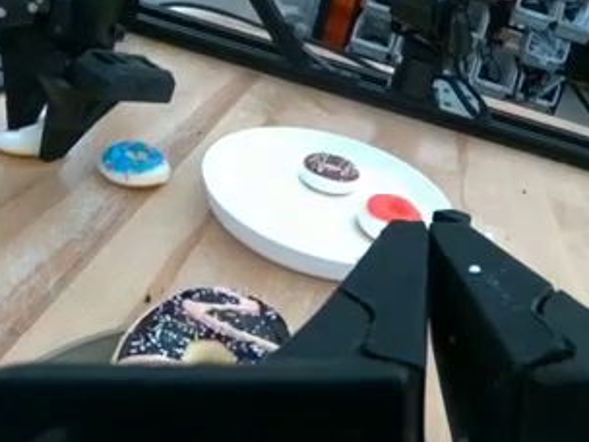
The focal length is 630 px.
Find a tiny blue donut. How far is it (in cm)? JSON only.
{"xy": [136, 163], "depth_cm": 44.5}
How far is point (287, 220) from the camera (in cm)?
43.2
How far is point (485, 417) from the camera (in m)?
0.072
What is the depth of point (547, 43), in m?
2.164
